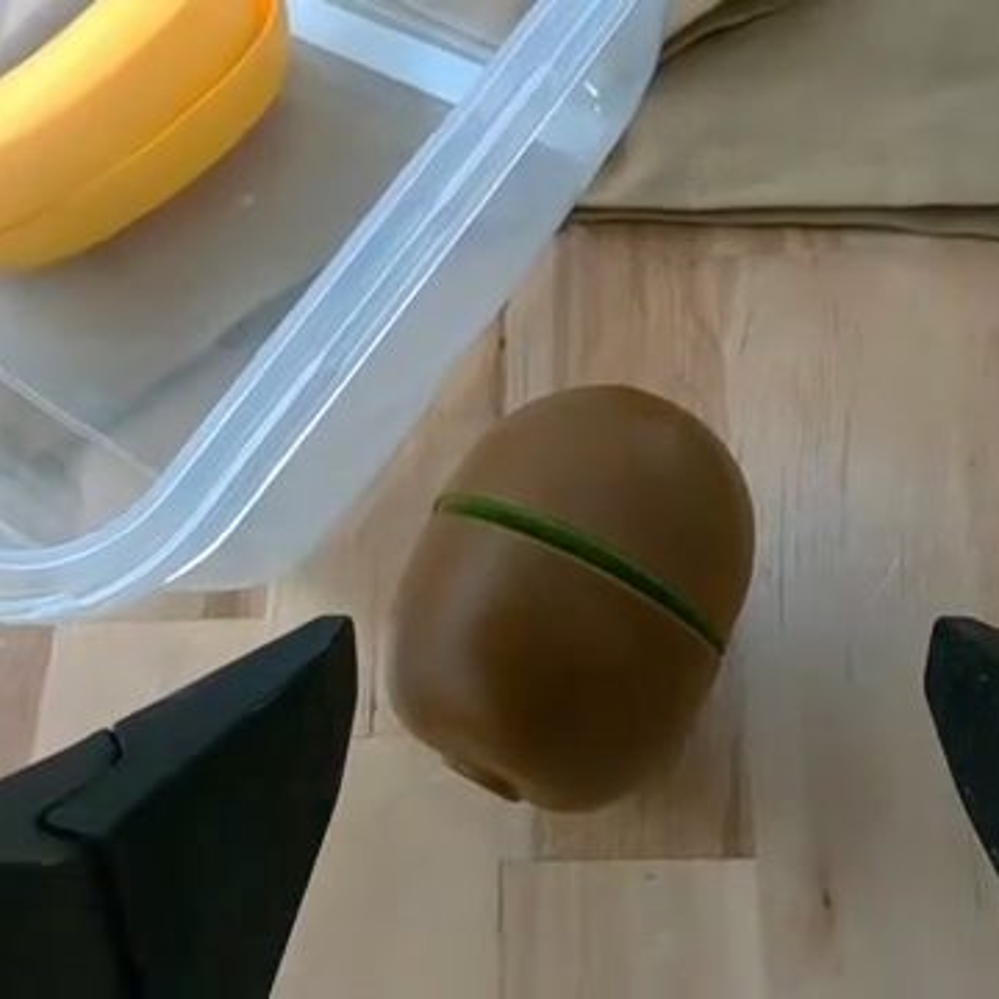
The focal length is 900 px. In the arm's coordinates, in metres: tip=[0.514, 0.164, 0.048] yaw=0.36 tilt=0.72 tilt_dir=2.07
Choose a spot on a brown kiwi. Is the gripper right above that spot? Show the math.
Brown kiwi: pixel (575, 598)
Going straight down, the gripper lands at: (667, 688)
Offset right in the picture ≈ -0.013 m
Offset up in the picture ≈ 0.011 m
Picture right, in the arm's axes = (cos(yaw), sin(yaw)) = (cos(0.36), sin(0.36)) = (0.936, 0.352)
Picture up, in the arm's axes = (-sin(yaw), cos(yaw)) = (-0.352, 0.936)
Move = offset right · picture right + offset up · picture up = -0.013 · (0.936, 0.352) + 0.011 · (-0.352, 0.936) = (-0.016, 0.006) m
Goal = tip + move = (0.514, 0.164) + (-0.016, 0.006) = (0.498, 0.170) m
Distance to move = √((-0.016)² + 0.006²) = 0.017 m
Lined up (within 0.02 m)? 0.017 < 0.02, so yes
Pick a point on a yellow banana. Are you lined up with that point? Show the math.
Yellow banana: pixel (76, 126)
Going straight down, the gripper lands at: (667, 688)
Offset right in the picture ≈ -0.113 m
Offset up in the picture ≈ 0.112 m
Picture right, in the arm's axes = (cos(yaw), sin(yaw)) = (cos(0.36), sin(0.36)) = (0.936, 0.352)
Picture up, in the arm's axes = (-sin(yaw), cos(yaw)) = (-0.352, 0.936)
Move = offset right · picture right + offset up · picture up = -0.113 · (0.936, 0.352) + 0.112 · (-0.352, 0.936) = (-0.145, 0.065) m
Goal = tip + move = (0.514, 0.164) + (-0.145, 0.065) = (0.369, 0.229) m
Distance to move = √((-0.145)² + 0.065²) = 0.159 m
Lined up (within 0.02 m)? 0.159 ≥ 0.02, so no
